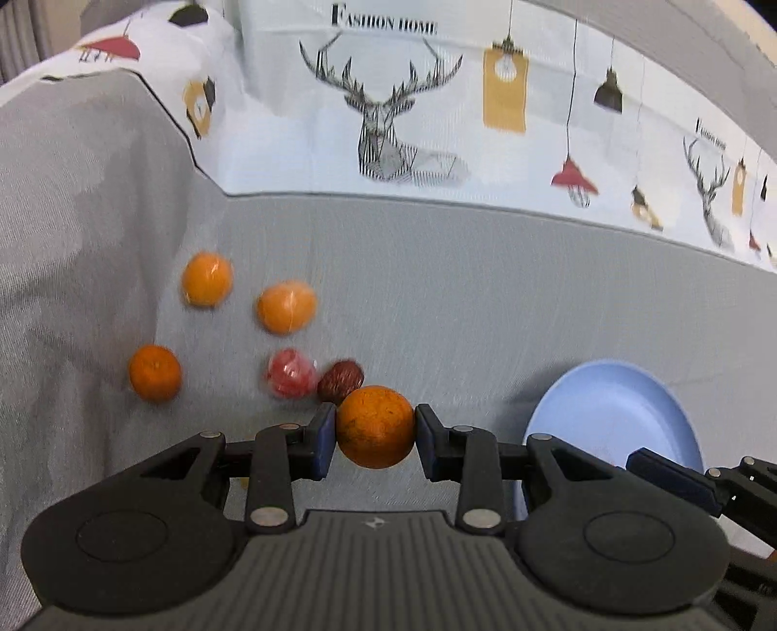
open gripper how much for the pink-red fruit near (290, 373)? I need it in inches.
1.2 in or so.
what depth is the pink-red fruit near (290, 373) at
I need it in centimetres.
Maybe 20.7 cm.
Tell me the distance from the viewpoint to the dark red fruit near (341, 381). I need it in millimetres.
Roughly 218 mm.
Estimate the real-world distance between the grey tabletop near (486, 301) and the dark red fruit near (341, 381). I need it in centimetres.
Straight line: 14.1 cm.
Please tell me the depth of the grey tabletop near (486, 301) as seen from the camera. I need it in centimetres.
28.6 cm.
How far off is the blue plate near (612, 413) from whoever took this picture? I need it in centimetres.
23.7 cm, roughly.
